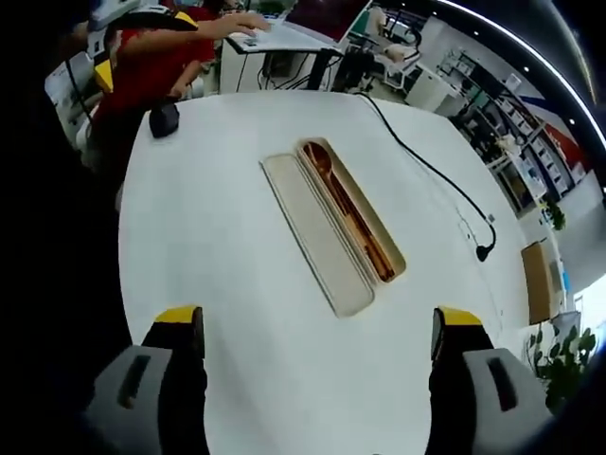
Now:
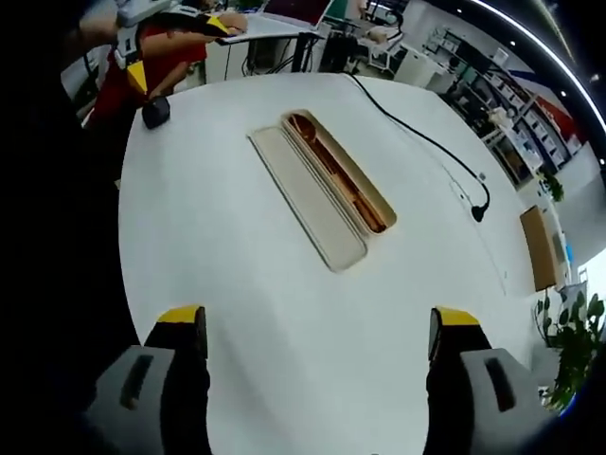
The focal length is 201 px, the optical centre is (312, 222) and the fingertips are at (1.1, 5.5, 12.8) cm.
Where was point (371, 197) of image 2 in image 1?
[382, 241]
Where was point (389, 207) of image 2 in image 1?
[399, 253]
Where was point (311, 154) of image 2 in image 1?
[324, 190]
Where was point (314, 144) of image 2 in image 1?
[329, 179]
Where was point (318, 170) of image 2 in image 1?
[331, 209]
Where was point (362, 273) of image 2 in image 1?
[367, 319]
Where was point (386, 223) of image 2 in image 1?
[395, 269]
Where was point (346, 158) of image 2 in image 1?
[360, 198]
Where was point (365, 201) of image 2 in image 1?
[376, 245]
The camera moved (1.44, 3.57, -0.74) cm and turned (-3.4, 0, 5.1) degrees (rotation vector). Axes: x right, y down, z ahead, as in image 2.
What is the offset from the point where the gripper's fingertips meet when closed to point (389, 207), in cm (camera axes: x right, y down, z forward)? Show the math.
Same point in image 1: (399, 253)
Lens distortion: too large to triangulate
Depth by eye ≈ 24.7 cm
Right of the camera ≈ 10.0 cm
Down from the camera ≈ -2.0 cm
From the fingertips = (right, down, depth) − fingertips = (10.0, -2.0, 24.7) − (1.1, 5.5, 12.8) = (8.9, -7.5, 11.9) cm
Is that point where the fingertips would close? no
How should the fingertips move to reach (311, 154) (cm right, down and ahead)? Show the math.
Same point in image 1: (324, 190)
Lens distortion: too large to triangulate
Depth by eye ≈ 26.7 cm
Right of the camera ≈ -0.2 cm
Down from the camera ≈ -9.5 cm
From the fingertips = (right, down, depth) − fingertips = (-0.2, -9.5, 26.7) − (1.1, 5.5, 12.8) = (-1.3, -15.0, 13.9) cm
Is that point where the fingertips would close? no
